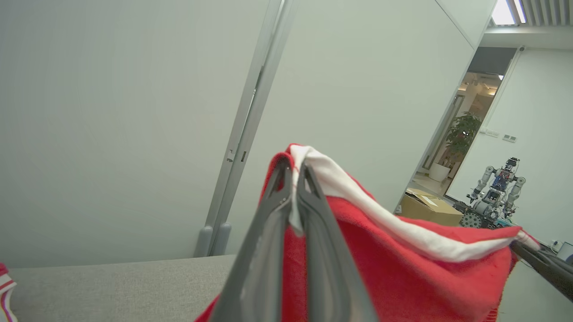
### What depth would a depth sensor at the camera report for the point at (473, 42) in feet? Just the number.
2.5

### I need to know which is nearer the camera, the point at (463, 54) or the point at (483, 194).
point at (463, 54)

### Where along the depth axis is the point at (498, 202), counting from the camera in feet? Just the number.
6.4

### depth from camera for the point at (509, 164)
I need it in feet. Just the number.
6.5

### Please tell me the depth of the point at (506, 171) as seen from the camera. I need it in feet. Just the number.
6.4

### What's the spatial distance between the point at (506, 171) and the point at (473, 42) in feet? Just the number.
6.3

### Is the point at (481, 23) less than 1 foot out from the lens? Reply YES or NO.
NO

